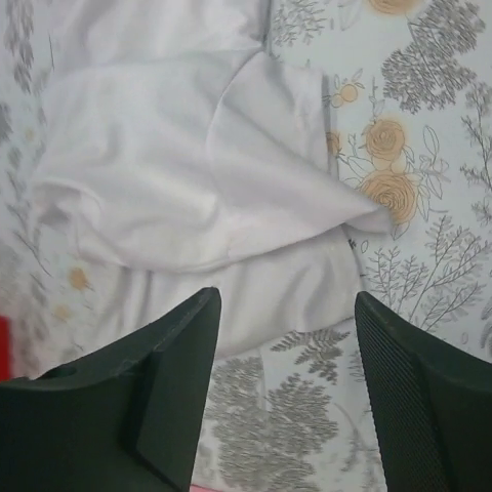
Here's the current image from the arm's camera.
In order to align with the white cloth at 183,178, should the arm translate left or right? left
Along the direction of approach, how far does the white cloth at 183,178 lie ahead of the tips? 5.7 inches
